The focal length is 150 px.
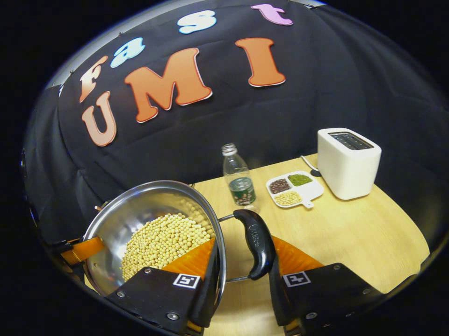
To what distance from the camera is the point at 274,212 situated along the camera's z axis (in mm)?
378

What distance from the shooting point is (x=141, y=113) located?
53.8 centimetres

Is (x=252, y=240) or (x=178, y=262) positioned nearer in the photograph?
(x=178, y=262)

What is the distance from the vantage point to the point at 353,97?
46.8 cm

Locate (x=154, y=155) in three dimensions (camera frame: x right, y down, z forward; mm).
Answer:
(-331, -67, 645)

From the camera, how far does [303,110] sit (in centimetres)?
55.6

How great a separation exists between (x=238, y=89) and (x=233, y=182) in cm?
44.9

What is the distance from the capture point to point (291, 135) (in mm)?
622

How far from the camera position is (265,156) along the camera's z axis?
2.233 feet

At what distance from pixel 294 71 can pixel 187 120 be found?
1.751 ft

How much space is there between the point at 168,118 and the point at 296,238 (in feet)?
2.14

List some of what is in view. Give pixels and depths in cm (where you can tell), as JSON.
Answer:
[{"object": "white toaster", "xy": [348, 161], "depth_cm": 25.2}, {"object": "water bottle", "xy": [238, 177]}, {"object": "pot", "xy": [136, 209], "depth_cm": 23.1}]

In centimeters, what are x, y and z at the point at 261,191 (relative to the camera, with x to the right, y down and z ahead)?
(12.1, 9.1, 47.9)

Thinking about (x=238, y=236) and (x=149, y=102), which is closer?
(x=238, y=236)

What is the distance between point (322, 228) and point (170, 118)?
26.87 inches

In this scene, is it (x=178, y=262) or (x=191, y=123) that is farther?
(x=191, y=123)

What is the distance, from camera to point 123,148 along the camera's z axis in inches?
23.73

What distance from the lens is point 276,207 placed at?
0.39 m
